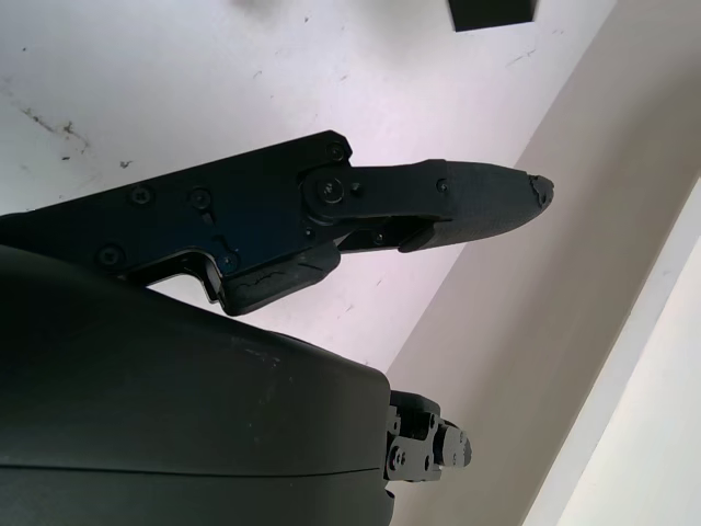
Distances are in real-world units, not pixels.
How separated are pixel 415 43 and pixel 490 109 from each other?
16.3 centimetres

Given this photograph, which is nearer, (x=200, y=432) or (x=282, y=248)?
(x=200, y=432)

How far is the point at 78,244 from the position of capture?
68 millimetres

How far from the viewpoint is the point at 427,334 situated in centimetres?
55.0

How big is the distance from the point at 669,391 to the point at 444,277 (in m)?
0.351

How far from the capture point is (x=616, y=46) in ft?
1.931

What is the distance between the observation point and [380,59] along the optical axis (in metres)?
0.334

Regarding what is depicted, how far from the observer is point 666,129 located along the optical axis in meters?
0.572

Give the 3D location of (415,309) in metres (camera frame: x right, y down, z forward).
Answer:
(0.068, 0.055, 0.525)

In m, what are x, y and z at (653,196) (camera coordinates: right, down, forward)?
(0.387, -0.089, 0.562)

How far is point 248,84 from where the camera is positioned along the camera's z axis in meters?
0.259

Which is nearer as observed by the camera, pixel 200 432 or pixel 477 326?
pixel 200 432

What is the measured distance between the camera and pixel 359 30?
1.008ft

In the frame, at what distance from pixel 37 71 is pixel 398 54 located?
0.818 feet

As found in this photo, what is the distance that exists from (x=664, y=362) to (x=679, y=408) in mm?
97

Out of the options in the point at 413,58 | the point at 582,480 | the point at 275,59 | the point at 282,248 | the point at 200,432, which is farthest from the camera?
the point at 582,480

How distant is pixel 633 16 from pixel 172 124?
25.87 inches

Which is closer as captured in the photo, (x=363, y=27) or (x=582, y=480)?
(x=363, y=27)

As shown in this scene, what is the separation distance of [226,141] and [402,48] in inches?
6.88

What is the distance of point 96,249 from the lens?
69 mm

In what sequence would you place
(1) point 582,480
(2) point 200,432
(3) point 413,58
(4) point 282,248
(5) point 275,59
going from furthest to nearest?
(1) point 582,480 → (3) point 413,58 → (5) point 275,59 → (4) point 282,248 → (2) point 200,432

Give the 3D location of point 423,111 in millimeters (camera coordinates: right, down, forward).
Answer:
(59, -141, 396)

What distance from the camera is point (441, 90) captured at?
0.405 meters
